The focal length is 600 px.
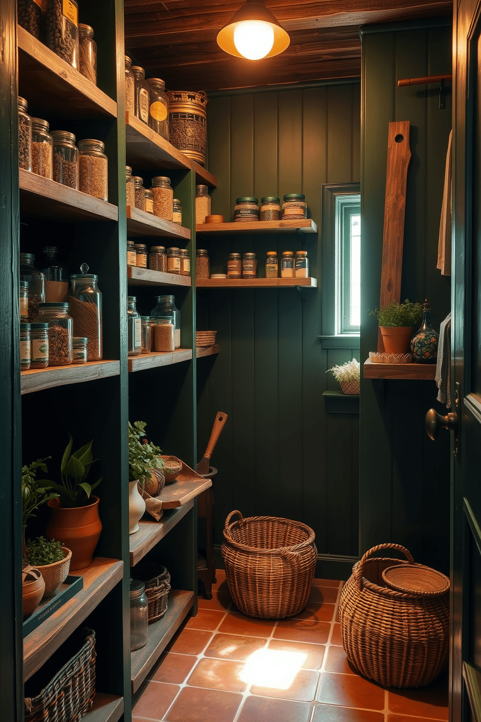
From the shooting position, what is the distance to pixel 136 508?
6.93ft

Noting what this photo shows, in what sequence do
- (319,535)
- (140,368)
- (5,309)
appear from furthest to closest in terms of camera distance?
(319,535) > (140,368) > (5,309)

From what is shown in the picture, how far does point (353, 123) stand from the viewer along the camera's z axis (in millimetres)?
3070

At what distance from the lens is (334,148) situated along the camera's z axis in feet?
10.2

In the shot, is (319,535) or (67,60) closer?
(67,60)

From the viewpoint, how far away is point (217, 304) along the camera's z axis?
3320mm

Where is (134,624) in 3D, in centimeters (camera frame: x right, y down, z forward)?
(-41, 100, 229)

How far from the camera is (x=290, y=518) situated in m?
3.29

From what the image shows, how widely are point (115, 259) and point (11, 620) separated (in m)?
1.09

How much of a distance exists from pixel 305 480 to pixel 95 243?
1.91 metres

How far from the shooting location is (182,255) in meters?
2.68

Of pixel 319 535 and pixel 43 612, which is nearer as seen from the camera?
pixel 43 612

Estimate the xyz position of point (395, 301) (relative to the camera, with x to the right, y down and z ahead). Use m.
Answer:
(0.65, -0.25, 2.49)

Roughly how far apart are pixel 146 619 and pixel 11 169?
1.85 m

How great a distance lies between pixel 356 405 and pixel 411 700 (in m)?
1.38

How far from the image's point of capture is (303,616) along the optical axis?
110 inches

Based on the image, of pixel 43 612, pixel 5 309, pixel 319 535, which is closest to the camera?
pixel 5 309

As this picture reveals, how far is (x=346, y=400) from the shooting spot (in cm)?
314

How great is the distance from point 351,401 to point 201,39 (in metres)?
1.84

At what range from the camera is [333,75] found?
9.94ft

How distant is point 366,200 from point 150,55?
120 cm

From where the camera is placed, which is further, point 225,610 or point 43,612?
point 225,610

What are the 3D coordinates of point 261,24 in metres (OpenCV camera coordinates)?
(0.07, -1.21, 2.16)
